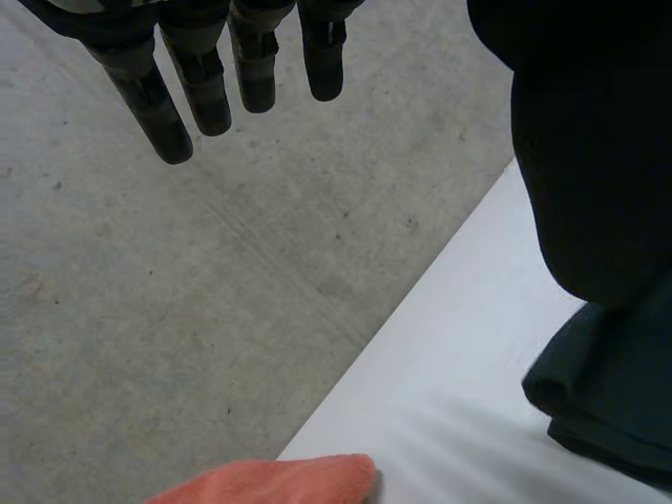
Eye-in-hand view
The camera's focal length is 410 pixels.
What's the depth of the orange cloth at [278, 484] in this frame, in inches? Answer: 13.4 inches.
What distance is the surface at [130, 152] from the camera at, in inches? Answer: 23.5 inches.
I'm trying to figure out how much farther back the surface at [357, 90] is than the surface at [135, 487]. Any idea, in inches? Answer: 6.7 inches.
What depth would a depth sensor at the camera report for the surface at [443, 326], in inches? Answer: 19.6 inches.
Answer this for the image: the surface at [104, 429] closer to the camera than the surface at [264, 149]? Write 1 for yes and 0 for no. Answer: 1
At what distance from the camera does the surface at [307, 372] appear, in inches? Answer: 25.0 inches.
